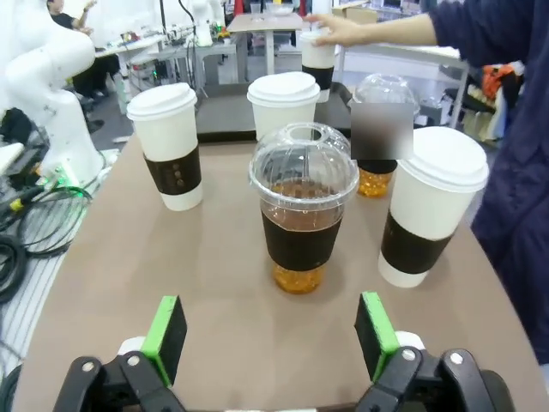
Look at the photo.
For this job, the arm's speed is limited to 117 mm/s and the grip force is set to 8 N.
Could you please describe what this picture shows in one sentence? Several white lidded cups and clear plastic cups with dark sleeves stand on a brown table in a workshop or lab, with a person reaching in from the right and gripper jaws at the bottom.
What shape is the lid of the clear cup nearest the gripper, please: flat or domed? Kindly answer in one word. Domed
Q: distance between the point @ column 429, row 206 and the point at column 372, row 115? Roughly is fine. 16 cm
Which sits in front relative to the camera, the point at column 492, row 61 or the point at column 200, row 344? The point at column 200, row 344
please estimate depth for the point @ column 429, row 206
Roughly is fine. 24 cm
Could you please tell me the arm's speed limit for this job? The arm's speed limit is 117 mm/s.
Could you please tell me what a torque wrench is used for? A torque wrench is used to tighten a bolt or nut to a specific torque.
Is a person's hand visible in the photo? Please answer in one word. Yes
